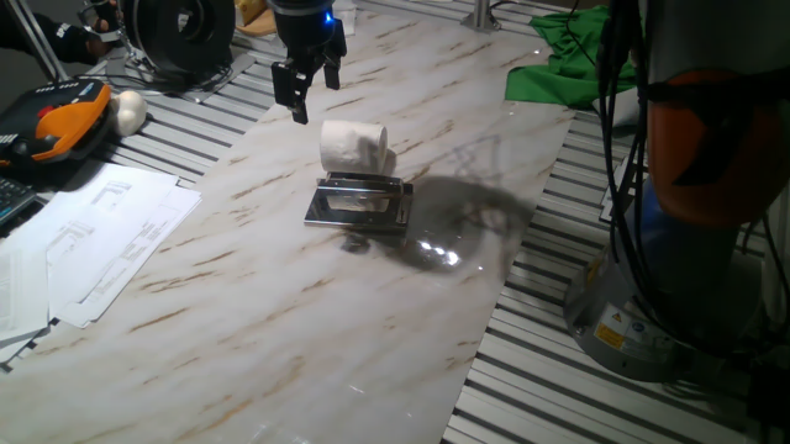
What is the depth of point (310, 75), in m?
0.767
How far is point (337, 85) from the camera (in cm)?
86.0
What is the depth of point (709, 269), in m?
0.657
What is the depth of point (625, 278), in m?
0.696
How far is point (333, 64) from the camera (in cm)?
83.6
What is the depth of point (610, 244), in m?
0.712
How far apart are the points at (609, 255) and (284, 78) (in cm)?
47.2
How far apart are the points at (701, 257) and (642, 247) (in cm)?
6.4
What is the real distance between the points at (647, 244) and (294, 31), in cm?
50.6
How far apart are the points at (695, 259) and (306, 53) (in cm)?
54.4
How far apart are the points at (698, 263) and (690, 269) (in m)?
0.011
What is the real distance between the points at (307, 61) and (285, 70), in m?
0.046
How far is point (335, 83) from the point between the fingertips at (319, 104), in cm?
4.5
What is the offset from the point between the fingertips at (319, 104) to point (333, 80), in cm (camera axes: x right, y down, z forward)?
2.0, -3.8, 1.4
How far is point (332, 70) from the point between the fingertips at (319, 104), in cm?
5.4
